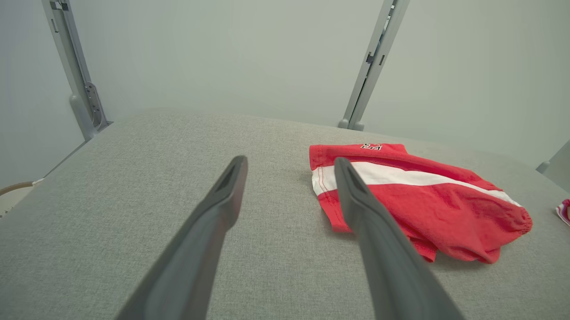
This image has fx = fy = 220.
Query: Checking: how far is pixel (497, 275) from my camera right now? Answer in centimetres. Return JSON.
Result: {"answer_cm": 26.2}
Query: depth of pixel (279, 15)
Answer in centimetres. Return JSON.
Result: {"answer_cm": 67.5}
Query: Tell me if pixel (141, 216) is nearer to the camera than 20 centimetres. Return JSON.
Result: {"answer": false}
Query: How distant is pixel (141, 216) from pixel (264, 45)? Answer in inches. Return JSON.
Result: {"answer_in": 25.7}
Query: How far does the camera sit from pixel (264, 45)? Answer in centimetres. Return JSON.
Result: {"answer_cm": 72.7}
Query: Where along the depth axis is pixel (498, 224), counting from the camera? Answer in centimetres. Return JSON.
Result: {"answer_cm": 27.5}
